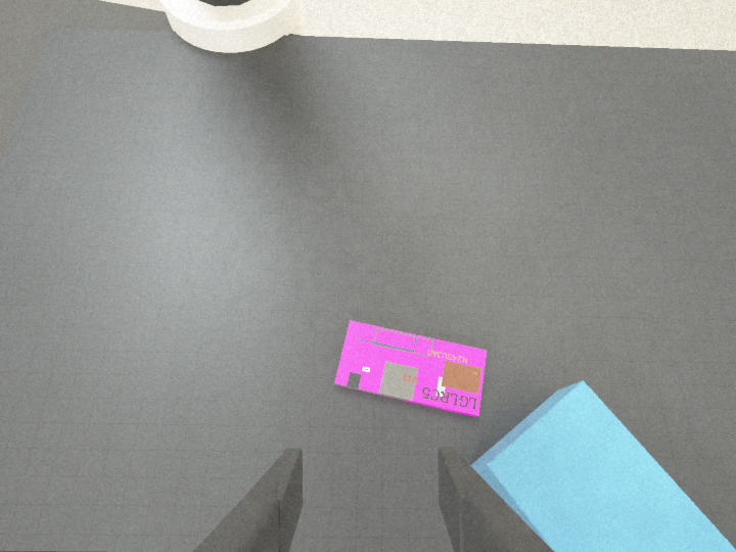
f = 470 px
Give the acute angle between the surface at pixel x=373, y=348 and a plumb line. Roughly 90°.
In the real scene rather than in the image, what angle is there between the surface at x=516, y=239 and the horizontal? Roughly 0°.
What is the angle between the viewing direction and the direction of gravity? Roughly 23°.
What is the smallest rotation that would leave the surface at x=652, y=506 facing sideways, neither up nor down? Roughly 90°.
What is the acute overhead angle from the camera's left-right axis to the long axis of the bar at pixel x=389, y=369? Roughly 12°.
